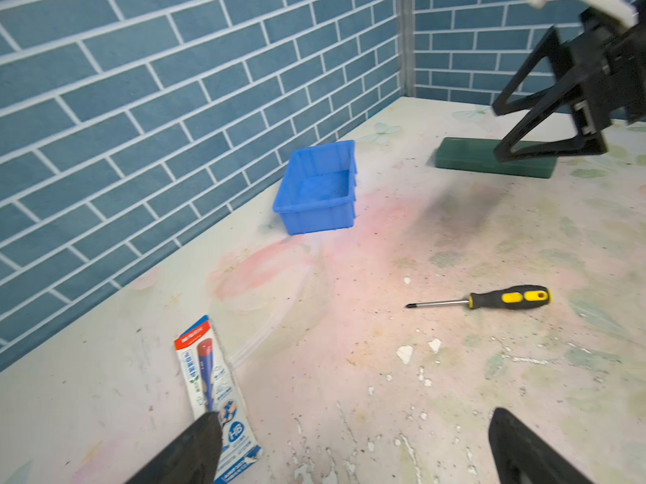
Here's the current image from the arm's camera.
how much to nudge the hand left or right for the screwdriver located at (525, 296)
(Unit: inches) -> right: 7.4 inches
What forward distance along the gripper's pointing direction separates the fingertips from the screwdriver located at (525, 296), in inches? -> 7.2 inches
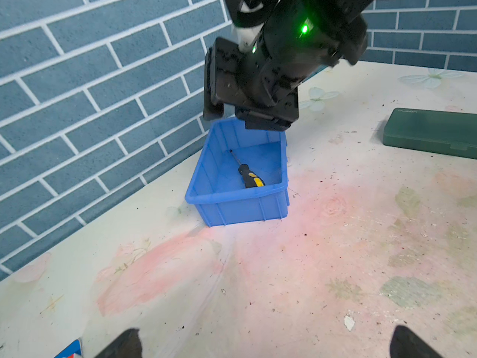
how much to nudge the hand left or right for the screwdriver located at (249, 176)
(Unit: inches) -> left: 1.1 inches
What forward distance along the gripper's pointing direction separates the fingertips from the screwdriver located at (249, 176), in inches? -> 11.3 inches
